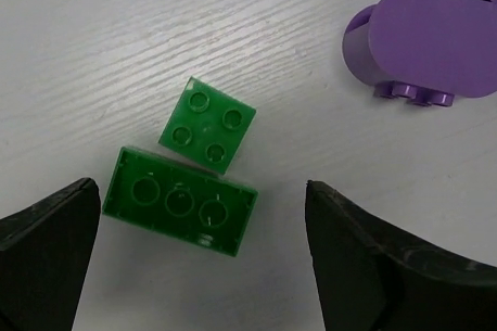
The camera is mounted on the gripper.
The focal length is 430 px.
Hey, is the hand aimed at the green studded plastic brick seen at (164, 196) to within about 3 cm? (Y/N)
N
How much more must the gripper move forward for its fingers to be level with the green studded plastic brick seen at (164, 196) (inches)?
0.8 in ahead.
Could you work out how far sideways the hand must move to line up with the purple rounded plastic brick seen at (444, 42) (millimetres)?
Roughly 95 mm to the right.
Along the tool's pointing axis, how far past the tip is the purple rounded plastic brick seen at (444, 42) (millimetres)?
Roughly 55 mm ahead of the tips.
